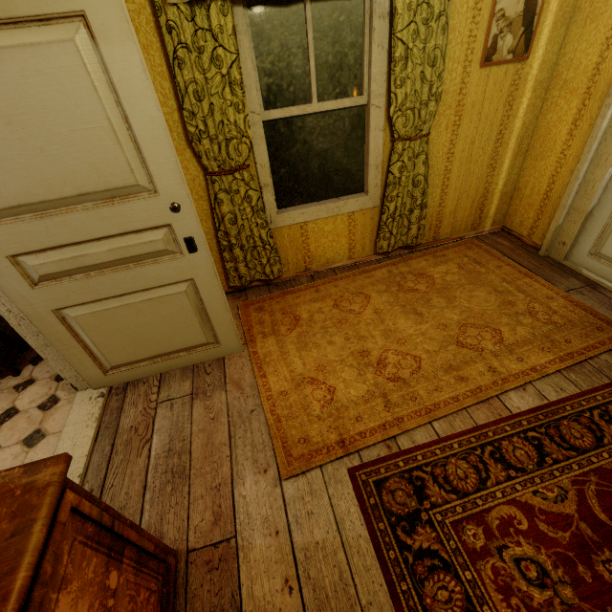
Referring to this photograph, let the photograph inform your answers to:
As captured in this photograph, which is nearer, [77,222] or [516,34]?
[77,222]

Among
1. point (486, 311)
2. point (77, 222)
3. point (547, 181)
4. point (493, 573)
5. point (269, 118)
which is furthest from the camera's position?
point (547, 181)

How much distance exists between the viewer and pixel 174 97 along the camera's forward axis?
2.03 m

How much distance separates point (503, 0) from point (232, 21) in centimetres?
192

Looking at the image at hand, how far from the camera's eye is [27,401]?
7.47 ft

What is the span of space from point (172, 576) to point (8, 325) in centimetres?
262

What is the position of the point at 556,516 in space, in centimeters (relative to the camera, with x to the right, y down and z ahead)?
(116, 98, 142)

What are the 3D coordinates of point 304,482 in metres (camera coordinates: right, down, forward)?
(-0.01, 0.95, 1.66)

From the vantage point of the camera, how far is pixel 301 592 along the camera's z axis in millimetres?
1321

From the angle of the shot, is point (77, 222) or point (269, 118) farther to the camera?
point (269, 118)

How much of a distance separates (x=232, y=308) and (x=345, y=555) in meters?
2.05

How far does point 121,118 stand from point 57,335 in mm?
1364

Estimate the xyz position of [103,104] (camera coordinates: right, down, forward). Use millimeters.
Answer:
(-866, -862, 1311)

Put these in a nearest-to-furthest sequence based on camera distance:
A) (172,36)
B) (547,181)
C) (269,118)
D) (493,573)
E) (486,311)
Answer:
(493,573)
(172,36)
(269,118)
(486,311)
(547,181)

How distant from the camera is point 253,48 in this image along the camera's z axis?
80.9 inches

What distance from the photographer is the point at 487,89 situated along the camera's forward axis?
8.23ft

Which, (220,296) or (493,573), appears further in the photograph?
(220,296)

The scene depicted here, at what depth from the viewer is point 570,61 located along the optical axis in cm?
242

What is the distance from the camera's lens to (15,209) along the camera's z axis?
1.46 meters

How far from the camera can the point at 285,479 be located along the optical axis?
168cm

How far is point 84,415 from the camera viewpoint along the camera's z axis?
2094 millimetres

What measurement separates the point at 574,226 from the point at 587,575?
2602mm

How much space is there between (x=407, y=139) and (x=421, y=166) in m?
0.28
